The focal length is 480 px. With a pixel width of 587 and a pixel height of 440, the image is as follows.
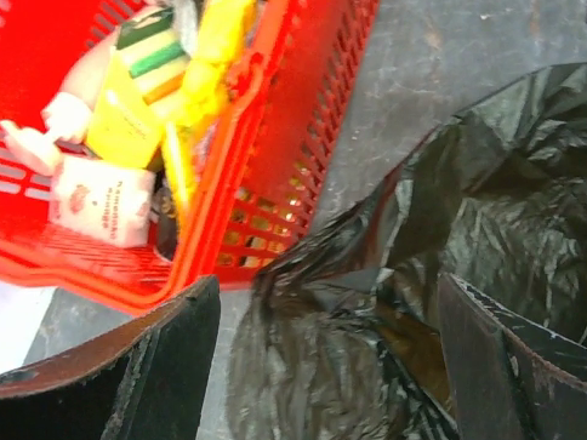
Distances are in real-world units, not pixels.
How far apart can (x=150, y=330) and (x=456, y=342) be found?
77mm

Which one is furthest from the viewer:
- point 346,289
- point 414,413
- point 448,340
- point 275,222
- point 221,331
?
point 221,331

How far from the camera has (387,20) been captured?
522mm

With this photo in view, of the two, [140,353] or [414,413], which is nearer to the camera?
[140,353]

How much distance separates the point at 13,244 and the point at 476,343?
0.310m

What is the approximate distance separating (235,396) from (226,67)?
186mm

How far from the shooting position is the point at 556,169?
0.758 feet

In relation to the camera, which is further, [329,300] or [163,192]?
[163,192]

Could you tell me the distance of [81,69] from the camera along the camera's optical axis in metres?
0.473

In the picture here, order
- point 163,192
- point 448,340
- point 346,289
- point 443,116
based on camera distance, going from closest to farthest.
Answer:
1. point 448,340
2. point 346,289
3. point 163,192
4. point 443,116

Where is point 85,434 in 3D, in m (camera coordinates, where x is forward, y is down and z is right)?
(0.071, 0.032, -0.030)

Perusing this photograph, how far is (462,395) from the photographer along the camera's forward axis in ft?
0.387

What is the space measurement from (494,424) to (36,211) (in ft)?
1.662

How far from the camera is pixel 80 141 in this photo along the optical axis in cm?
48.2

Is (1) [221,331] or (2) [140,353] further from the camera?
(1) [221,331]

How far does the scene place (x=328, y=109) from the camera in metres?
0.445

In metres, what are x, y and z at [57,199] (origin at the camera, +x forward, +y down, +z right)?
(0.477, -0.020, -0.227)

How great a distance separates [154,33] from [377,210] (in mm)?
283

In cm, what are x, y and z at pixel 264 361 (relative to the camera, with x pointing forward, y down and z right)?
(23.6, 7.0, -1.4)

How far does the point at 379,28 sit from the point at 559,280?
37.2 centimetres

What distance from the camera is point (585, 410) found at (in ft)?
0.195

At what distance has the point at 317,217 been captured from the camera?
0.500m

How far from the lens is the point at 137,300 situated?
0.267 m
